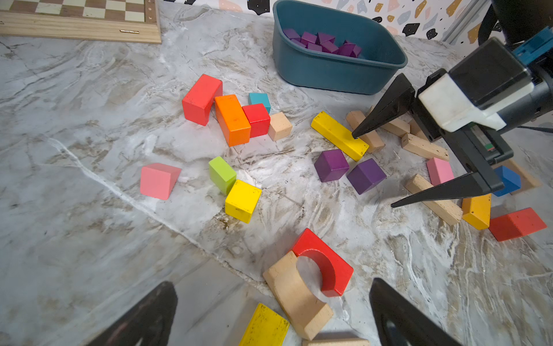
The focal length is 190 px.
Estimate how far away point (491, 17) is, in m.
0.186
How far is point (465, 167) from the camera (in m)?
0.191
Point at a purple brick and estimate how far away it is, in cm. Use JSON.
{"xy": [365, 176], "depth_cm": 24.6}
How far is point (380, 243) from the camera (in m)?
0.237
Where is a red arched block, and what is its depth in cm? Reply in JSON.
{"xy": [337, 272], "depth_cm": 18.1}
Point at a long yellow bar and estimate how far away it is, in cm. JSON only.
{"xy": [325, 125], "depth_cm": 29.6}
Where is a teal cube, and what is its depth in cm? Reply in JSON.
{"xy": [256, 97], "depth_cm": 29.3}
